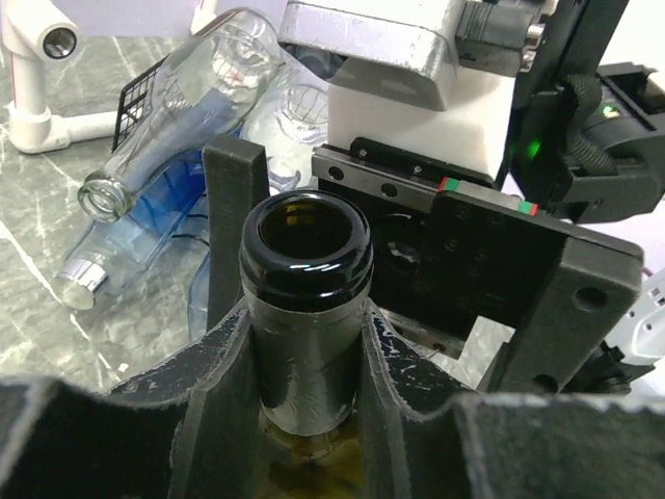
Pixel (521,84) sits 18 centimeters from the camera.
Of pixel (209,182) and pixel (161,64), the camera is closer to pixel (209,182).
Seen from the camera, pixel (422,331) lies at a depth of 20 centimeters.
Of pixel (517,124) and pixel (236,153), the more distant from the viewpoint is pixel (517,124).
The segment joining pixel (397,291) and pixel (422,331) has a length of 2 centimeters.
